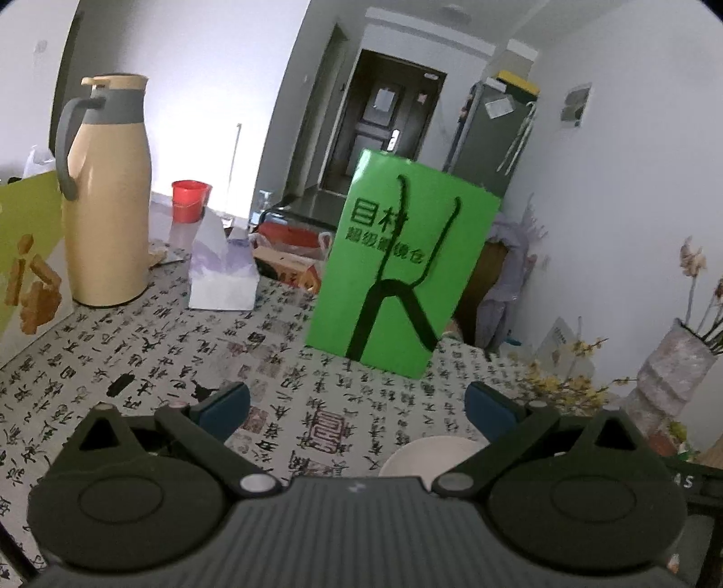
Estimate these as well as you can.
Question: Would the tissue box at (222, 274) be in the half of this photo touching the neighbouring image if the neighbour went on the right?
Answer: no

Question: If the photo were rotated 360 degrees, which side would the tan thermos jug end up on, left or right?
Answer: left

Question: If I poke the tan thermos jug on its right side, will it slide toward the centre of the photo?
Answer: no

